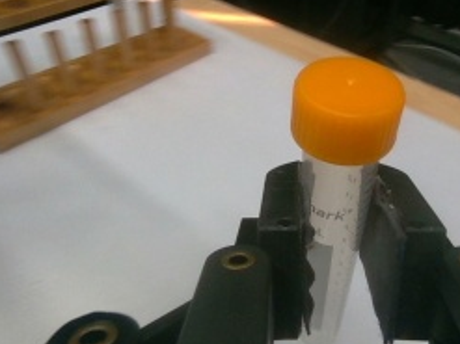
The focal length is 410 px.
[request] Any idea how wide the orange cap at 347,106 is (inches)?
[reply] About 0.6 inches.
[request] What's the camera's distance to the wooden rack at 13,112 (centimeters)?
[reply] About 33.5 centimeters.
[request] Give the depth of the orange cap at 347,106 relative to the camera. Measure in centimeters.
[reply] About 5.9 centimeters.
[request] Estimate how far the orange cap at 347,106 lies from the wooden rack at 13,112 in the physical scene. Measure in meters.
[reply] About 0.369 meters.
